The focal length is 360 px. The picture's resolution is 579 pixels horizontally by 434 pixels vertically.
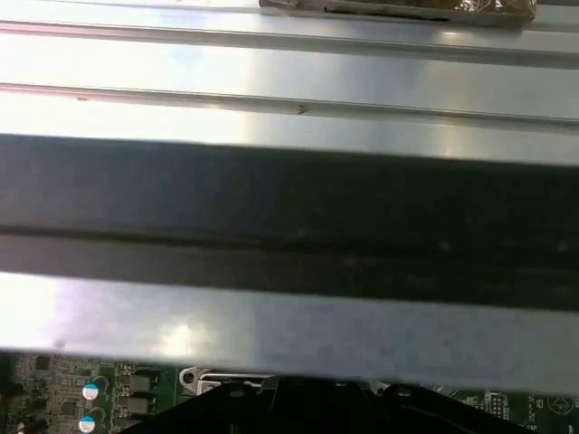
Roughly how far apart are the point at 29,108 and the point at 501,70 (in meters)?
0.278

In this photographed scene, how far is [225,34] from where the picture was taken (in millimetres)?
213

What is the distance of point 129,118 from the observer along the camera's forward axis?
209 mm

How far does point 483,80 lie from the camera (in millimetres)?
206

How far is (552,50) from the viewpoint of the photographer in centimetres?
20.5

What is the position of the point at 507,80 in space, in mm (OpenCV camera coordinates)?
(127, -81, 205)

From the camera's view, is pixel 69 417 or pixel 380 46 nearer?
pixel 69 417

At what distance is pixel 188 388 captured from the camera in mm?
173

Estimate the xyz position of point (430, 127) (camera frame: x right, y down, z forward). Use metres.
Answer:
(0.082, -0.054, 0.205)

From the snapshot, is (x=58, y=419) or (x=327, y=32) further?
(x=327, y=32)

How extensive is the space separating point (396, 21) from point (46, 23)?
0.211m

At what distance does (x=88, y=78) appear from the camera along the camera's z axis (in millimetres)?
212

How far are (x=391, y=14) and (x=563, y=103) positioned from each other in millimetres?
111

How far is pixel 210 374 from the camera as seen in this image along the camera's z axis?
6.74 inches

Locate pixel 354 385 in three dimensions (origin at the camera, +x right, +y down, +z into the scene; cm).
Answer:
(2.0, 5.1, 11.0)

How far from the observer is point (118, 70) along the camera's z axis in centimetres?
21.2

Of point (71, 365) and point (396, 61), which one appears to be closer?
point (71, 365)

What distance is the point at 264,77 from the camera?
21.0 cm

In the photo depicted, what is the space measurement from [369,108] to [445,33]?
64 millimetres

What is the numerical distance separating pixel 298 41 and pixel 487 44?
0.110 meters

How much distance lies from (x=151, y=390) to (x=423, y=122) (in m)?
0.203
